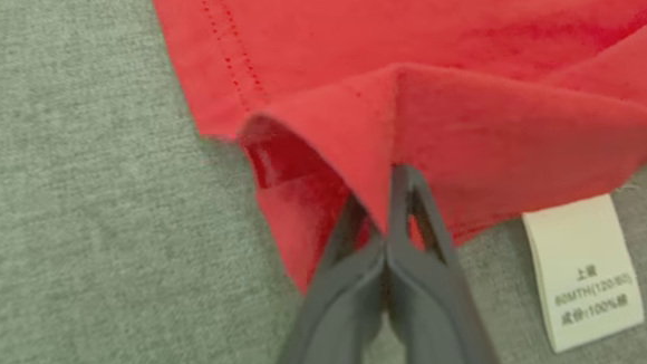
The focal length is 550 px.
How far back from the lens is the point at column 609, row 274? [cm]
12.0
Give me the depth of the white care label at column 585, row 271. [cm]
11.8
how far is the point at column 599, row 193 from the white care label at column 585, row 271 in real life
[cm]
2.0
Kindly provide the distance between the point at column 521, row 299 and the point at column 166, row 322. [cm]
7.6
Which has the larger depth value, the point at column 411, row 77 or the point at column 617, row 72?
point at column 617, row 72
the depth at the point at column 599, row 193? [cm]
12.4
